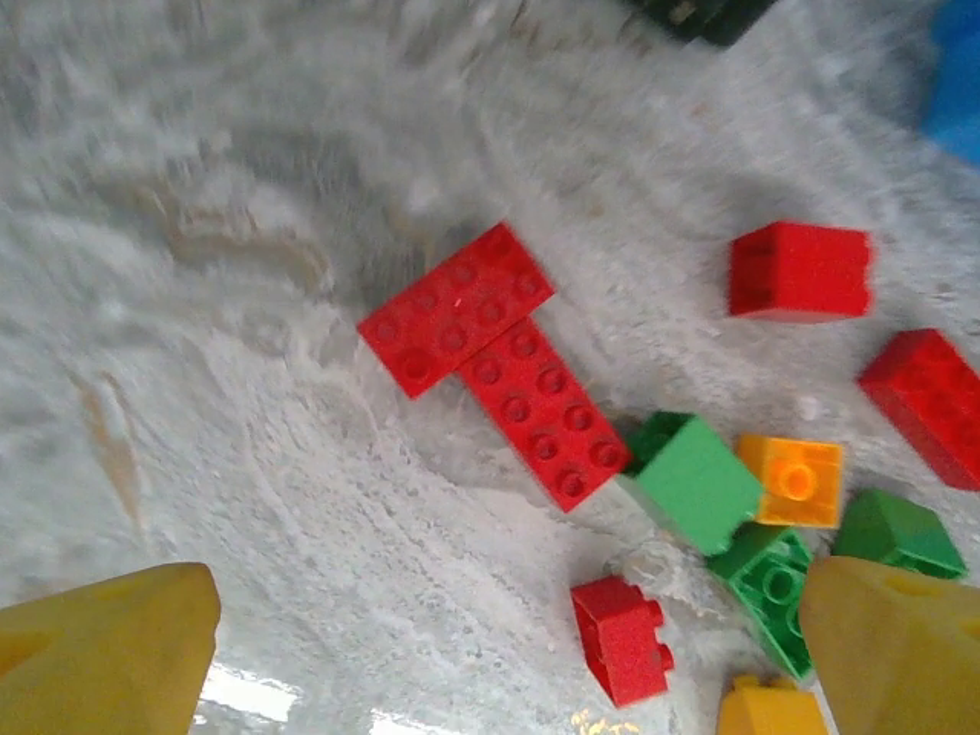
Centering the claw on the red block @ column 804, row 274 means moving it 4 inches to the right and 0 inches up.
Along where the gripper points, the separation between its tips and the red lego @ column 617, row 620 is 3 inches.
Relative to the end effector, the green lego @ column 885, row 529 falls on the right.
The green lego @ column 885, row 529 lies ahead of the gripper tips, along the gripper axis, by 4 inches.
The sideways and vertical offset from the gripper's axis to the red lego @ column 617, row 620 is 1 inch to the right and 4 inches down.
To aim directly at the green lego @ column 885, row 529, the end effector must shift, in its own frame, down.
